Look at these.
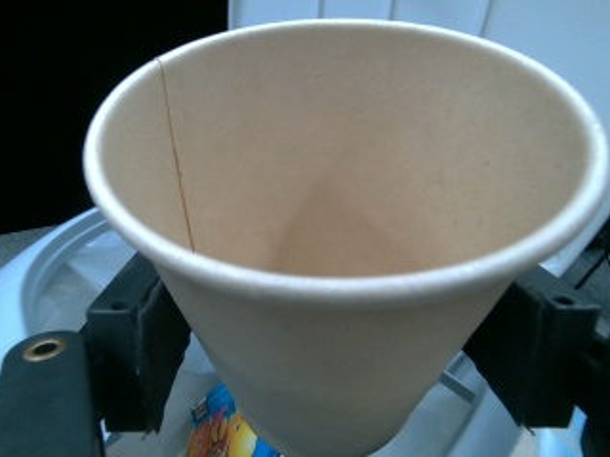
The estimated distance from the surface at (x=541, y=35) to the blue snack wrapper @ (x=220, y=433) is 27.8 cm.
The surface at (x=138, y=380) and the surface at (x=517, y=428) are 10.7 cm apart.
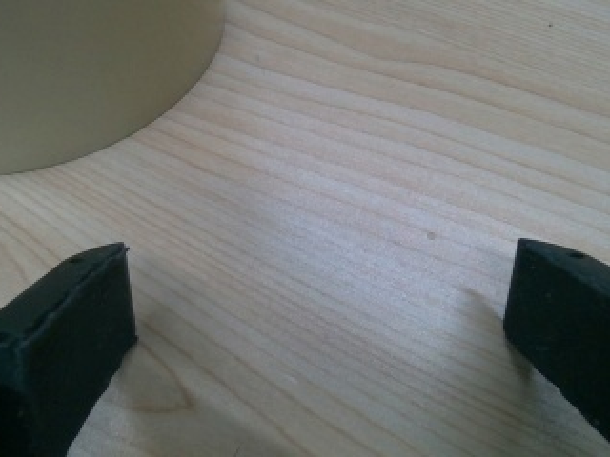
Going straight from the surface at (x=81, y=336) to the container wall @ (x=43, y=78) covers 6.5 cm.
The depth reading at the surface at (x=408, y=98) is 13.4 cm.
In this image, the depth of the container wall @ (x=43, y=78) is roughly 9.4 cm.
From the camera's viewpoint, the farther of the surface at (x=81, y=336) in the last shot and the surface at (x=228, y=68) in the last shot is the surface at (x=228, y=68) in the last shot.
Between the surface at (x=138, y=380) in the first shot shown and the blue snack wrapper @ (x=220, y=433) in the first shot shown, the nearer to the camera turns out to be the surface at (x=138, y=380) in the first shot shown.
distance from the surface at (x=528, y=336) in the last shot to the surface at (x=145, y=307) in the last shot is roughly 8.3 cm
